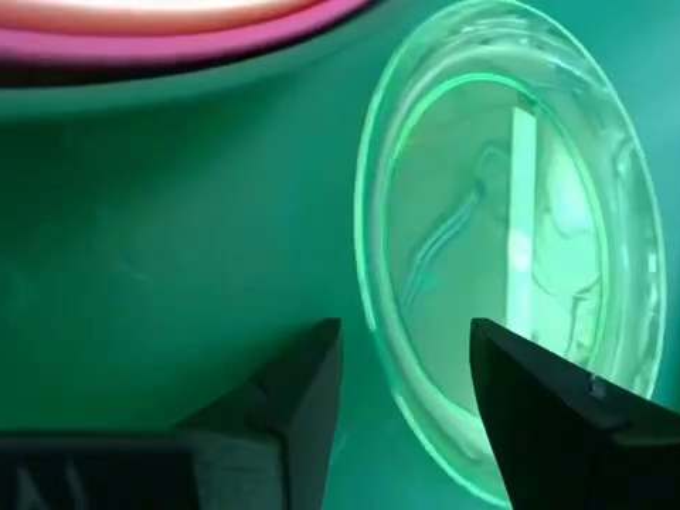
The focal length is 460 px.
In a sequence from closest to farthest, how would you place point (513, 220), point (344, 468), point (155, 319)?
point (155, 319) → point (344, 468) → point (513, 220)

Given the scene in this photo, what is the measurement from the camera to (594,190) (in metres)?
0.188

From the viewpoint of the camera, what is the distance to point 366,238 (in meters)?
0.119

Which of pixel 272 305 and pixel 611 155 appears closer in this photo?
pixel 272 305

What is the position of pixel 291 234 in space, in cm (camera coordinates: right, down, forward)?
(-1.1, -0.5, 10.7)

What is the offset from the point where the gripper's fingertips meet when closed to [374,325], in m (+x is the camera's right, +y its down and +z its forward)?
(-0.007, -0.001, 0.009)

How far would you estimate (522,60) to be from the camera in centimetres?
16.2

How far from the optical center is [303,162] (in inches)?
4.35

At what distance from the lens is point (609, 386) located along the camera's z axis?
0.070m

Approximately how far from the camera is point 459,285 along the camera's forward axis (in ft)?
0.448

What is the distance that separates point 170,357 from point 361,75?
0.277ft

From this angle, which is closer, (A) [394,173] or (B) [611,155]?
(A) [394,173]

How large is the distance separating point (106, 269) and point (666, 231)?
0.249 meters

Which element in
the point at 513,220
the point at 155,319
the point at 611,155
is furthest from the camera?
the point at 611,155

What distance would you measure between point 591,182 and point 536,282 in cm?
6.1

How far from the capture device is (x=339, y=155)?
0.382 ft

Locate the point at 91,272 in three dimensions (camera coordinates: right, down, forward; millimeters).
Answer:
(-44, 3, 84)

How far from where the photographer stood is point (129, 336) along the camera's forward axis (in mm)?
86

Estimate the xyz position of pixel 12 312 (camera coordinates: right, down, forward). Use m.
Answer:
(-0.053, 0.009, 0.077)

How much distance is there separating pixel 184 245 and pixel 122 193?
15 mm

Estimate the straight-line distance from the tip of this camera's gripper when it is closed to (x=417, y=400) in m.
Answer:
0.025

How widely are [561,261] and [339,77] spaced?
10.8 centimetres

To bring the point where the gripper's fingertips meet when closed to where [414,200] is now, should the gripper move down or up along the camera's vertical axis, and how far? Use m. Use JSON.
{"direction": "up", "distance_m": 0.034}

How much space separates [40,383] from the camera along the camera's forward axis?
0.255 feet

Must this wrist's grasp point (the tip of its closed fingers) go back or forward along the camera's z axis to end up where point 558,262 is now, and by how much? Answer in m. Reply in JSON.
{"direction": "forward", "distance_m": 0.059}

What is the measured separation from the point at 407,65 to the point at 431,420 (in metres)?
0.100
